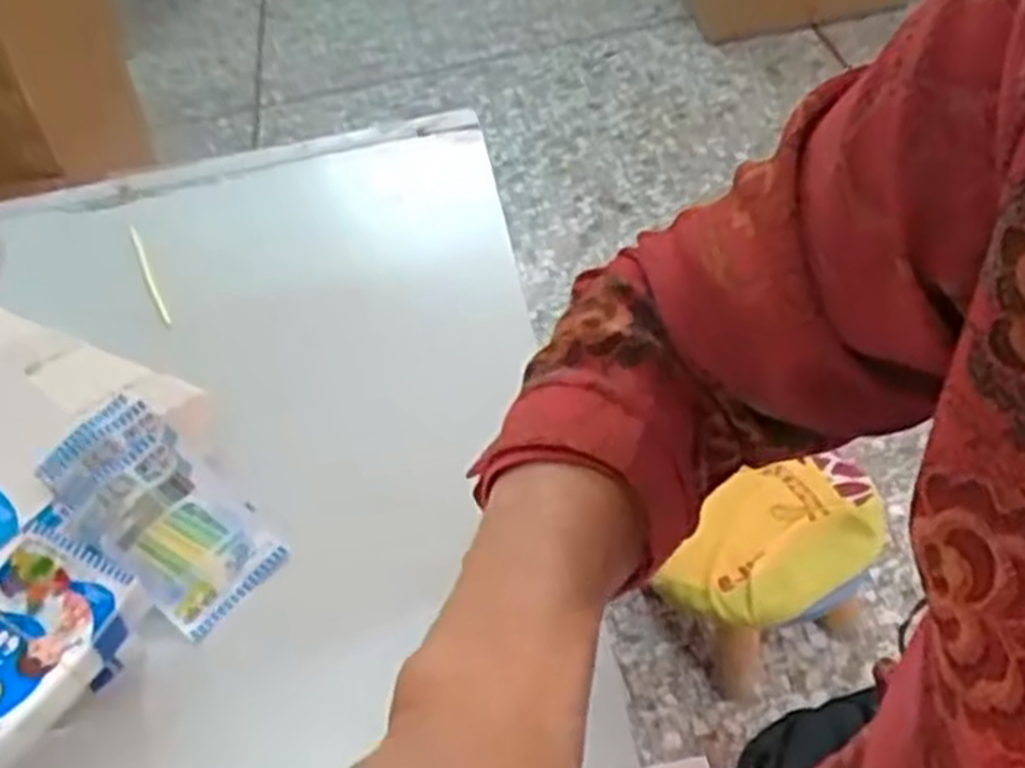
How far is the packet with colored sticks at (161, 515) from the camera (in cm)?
54.2
